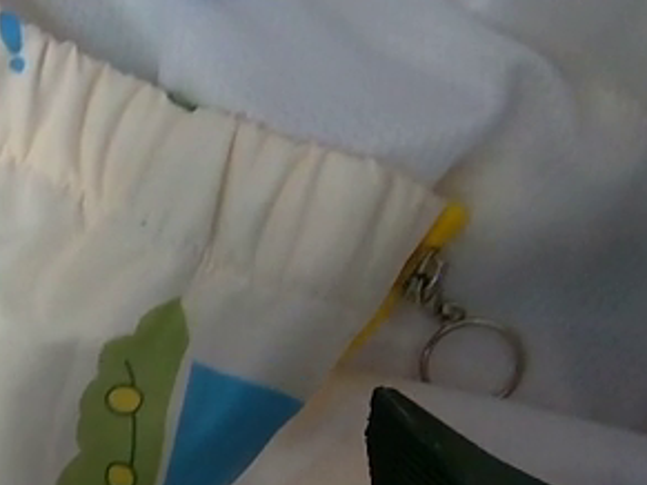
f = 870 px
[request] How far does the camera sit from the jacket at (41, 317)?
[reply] 15 centimeters.
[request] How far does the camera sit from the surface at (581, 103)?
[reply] 17 centimeters.
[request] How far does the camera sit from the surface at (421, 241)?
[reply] 16 centimeters.
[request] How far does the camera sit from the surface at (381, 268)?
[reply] 16 centimeters.
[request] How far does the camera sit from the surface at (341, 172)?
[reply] 15 centimeters.
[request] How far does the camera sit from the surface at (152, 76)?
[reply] 19 centimeters.
